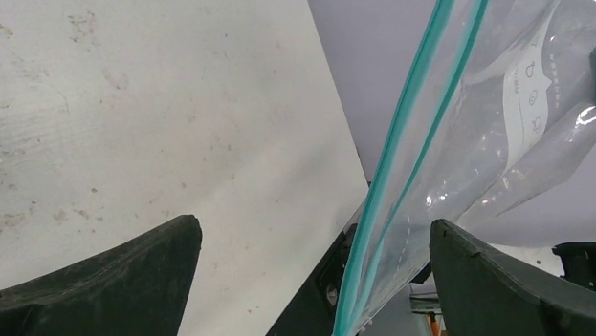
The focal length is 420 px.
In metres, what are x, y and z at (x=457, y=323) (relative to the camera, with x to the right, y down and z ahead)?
(0.045, 0.044, 0.112)

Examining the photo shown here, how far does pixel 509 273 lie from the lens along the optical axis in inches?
3.44

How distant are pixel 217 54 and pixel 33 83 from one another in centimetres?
23.2

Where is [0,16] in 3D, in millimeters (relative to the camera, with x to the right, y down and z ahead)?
(-204, -104, 300)

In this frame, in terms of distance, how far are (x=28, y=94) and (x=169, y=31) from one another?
0.580 feet

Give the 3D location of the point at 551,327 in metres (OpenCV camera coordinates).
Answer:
(0.041, 0.026, 0.064)

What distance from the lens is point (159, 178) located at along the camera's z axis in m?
0.388

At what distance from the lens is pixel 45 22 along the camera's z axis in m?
0.328

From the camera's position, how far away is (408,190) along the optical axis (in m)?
0.180

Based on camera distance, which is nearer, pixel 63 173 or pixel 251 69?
pixel 63 173

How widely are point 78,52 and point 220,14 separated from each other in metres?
0.223

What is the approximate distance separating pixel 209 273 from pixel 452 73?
0.324 metres

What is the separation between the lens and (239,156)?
0.500 metres

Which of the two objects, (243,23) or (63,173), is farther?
(243,23)

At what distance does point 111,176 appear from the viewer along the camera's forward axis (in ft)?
1.135

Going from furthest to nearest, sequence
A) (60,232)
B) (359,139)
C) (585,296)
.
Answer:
(359,139) → (60,232) → (585,296)

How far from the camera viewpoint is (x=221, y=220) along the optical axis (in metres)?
0.445

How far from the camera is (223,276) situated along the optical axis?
0.430 metres

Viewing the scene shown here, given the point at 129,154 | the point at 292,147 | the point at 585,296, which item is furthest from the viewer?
the point at 292,147

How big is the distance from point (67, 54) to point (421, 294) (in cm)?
85.3

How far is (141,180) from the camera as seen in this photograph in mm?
369

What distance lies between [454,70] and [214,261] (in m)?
0.329
